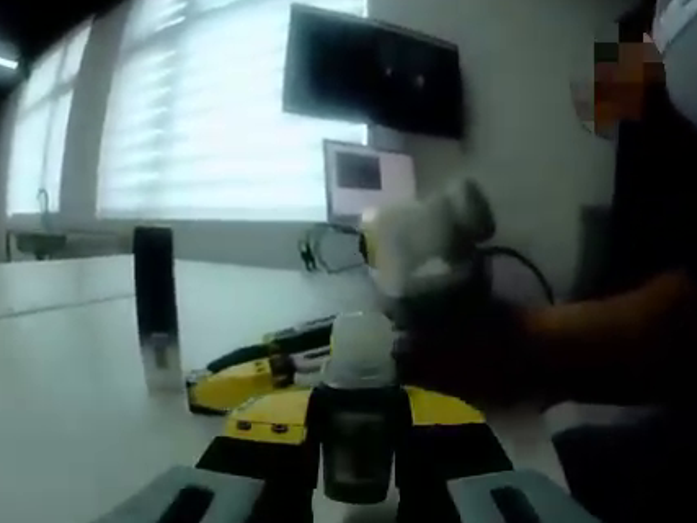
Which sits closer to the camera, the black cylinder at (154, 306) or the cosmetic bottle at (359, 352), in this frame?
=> The cosmetic bottle.
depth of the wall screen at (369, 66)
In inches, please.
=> 37.2 inches.
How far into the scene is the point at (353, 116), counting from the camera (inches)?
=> 37.7 inches.
